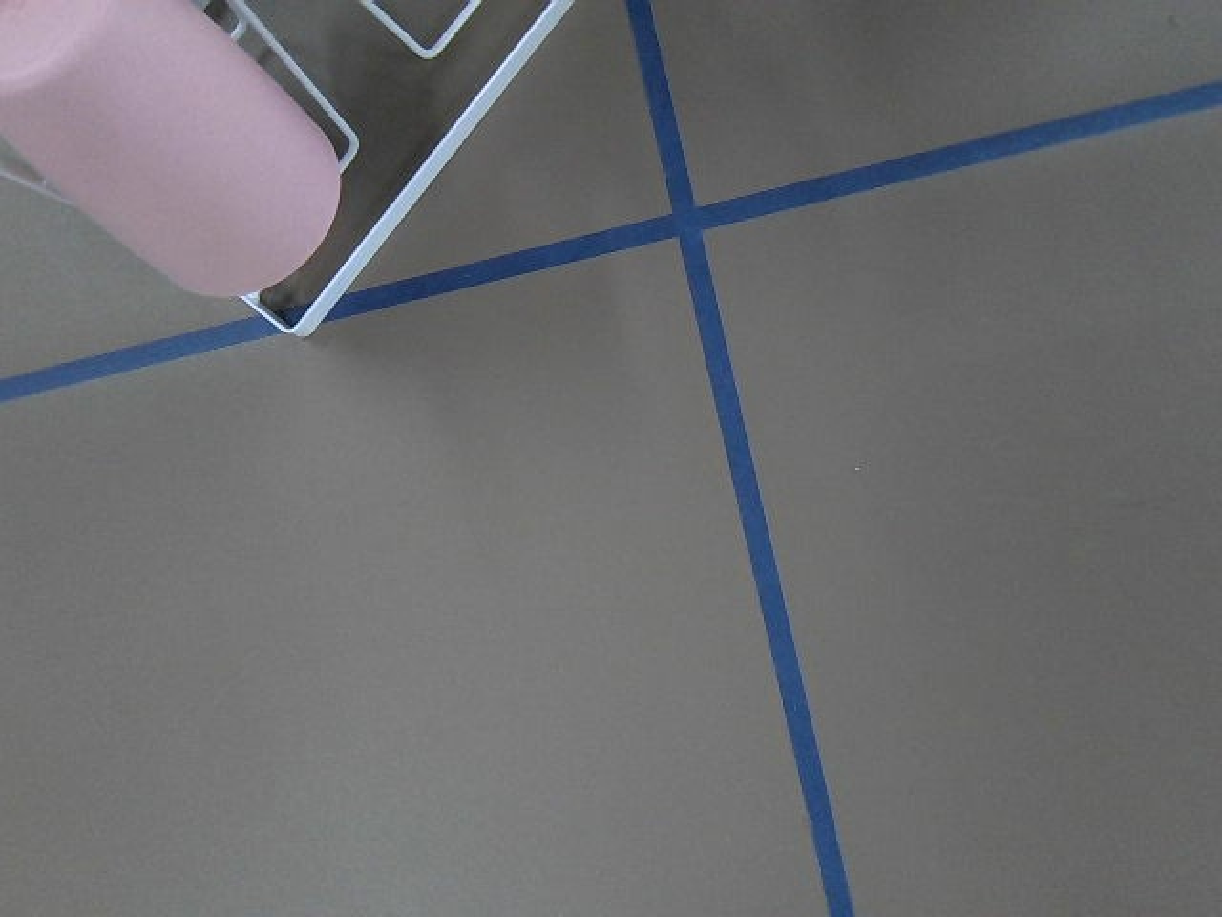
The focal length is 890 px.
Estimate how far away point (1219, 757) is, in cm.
35.2
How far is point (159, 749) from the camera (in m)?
0.390
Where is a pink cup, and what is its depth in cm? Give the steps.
Position in the image: (134, 104)
Endpoints: (79, 207), (235, 44)
Apparent size = √((235 − 79)² + (207 − 44)²) = 226 px
Physical size ≈ 7.0 cm
Depth = focal length × physical size / apparent size = 890 × 7.0 / 226 = 27.6 cm
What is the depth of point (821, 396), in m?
0.364
